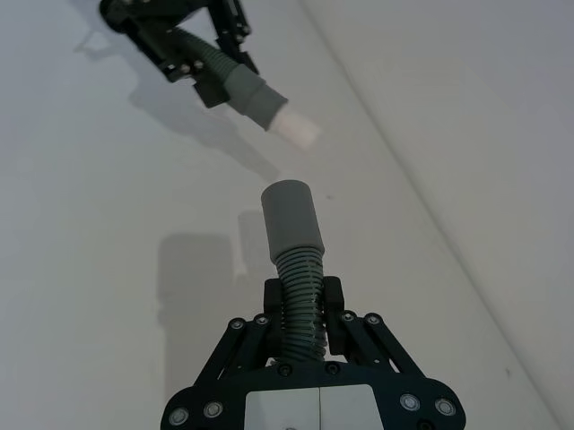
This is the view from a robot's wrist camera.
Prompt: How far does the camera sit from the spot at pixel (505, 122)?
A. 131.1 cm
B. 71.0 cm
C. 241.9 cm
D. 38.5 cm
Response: D. 38.5 cm

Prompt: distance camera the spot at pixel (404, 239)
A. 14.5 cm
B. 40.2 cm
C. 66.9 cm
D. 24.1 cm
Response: B. 40.2 cm

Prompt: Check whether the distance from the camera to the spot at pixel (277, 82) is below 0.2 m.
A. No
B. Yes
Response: A. No

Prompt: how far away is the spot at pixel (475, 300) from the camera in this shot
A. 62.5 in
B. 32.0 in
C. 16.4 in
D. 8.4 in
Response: C. 16.4 in

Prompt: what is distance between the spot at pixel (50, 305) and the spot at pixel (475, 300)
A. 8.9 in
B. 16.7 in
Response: B. 16.7 in

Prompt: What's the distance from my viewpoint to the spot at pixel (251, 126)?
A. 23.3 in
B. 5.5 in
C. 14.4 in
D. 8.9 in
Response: C. 14.4 in

